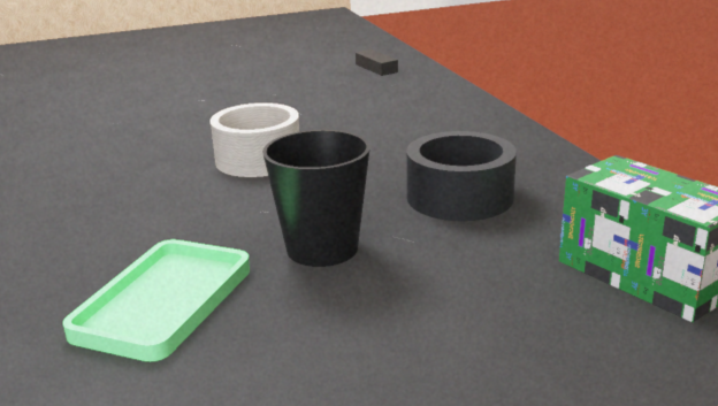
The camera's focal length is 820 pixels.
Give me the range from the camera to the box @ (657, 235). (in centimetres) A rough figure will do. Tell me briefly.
It's 57 cm away.

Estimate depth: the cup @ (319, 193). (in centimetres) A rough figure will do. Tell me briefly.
62 cm, roughly.

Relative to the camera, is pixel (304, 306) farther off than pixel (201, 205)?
No.

